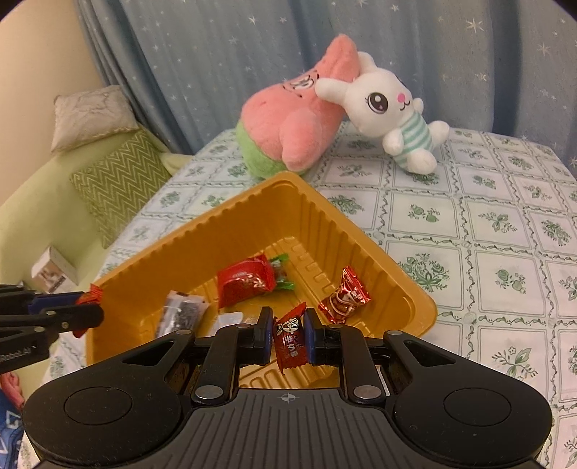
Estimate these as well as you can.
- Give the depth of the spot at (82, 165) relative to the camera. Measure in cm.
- It's 87.2 centimetres away.
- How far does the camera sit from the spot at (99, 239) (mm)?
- The spot at (99, 239) sits about 1016 millimetres away.
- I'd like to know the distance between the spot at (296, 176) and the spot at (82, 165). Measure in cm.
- Approximately 111.3 centimetres.
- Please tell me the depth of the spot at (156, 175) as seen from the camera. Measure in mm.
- 1037 millimetres from the camera.
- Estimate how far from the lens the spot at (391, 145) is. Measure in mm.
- 316 millimetres from the camera.
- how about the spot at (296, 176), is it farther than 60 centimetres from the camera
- no
